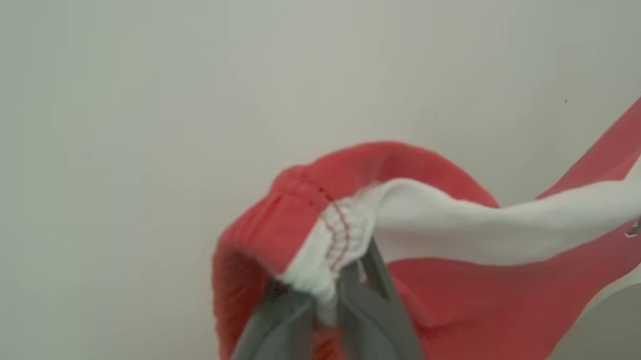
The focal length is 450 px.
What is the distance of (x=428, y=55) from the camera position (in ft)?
1.334

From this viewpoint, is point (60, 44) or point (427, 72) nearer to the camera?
point (60, 44)

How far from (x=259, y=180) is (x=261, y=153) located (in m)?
0.020

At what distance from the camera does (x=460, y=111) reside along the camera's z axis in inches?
17.73

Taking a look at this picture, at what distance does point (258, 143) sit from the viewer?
1.053ft

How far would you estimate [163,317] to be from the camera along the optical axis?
0.985 feet

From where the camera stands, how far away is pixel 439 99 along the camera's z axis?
1.406 feet

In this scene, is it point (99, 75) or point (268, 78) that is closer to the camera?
point (99, 75)

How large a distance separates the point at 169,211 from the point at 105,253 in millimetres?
46

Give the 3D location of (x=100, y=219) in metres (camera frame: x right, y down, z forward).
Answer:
(-0.130, 0.024, 0.263)

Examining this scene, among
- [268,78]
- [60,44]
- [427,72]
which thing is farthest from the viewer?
[427,72]

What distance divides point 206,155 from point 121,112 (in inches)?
2.31

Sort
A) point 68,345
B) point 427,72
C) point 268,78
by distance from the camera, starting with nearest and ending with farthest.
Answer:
point 68,345
point 268,78
point 427,72

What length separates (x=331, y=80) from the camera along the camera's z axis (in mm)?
347

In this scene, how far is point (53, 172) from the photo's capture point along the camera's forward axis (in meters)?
0.243

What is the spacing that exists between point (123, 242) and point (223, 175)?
7.8 centimetres

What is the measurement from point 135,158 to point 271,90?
10.3cm

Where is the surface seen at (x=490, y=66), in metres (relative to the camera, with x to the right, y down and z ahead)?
(0.172, -0.115, 0.463)

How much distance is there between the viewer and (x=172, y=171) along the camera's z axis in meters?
0.285

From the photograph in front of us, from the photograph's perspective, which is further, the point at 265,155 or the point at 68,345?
the point at 265,155

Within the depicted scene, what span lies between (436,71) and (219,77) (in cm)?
21.4

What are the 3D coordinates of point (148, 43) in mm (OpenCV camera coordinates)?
(-98, -78, 262)

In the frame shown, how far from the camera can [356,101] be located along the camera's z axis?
0.367m
